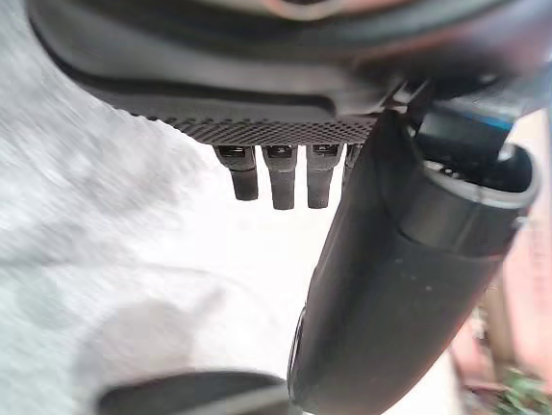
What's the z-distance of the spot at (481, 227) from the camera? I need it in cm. 4.5
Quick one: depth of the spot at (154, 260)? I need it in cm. 52.1
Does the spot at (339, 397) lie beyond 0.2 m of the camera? Nope
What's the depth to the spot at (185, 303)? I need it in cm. 54.5
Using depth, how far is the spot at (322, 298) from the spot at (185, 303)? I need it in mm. 534
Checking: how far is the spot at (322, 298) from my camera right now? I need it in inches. 2.7
